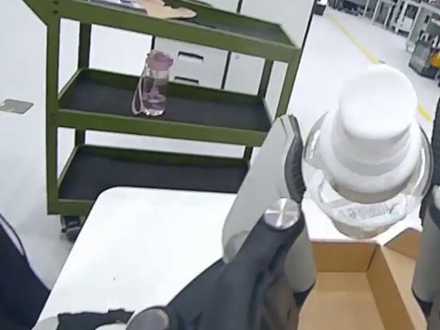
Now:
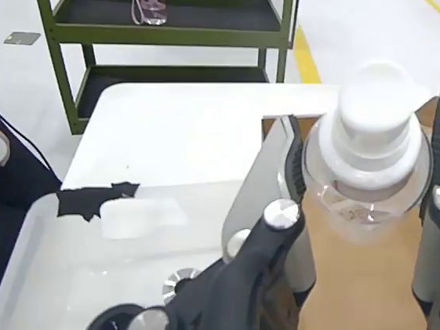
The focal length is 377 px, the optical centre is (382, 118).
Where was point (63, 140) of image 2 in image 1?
[37, 217]
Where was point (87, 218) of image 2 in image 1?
out of view
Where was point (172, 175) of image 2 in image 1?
[156, 290]
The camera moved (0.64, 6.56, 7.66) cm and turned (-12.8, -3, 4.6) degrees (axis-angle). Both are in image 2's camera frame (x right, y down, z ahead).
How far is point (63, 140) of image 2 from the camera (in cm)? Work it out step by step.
Match in image 1: (37, 217)
Lens distortion: too large to triangulate
Depth by eye ≈ 117.9 cm
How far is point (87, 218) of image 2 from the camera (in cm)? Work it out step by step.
Match in image 1: out of view, so can't triangulate
Depth by eye ≈ 33.6 cm
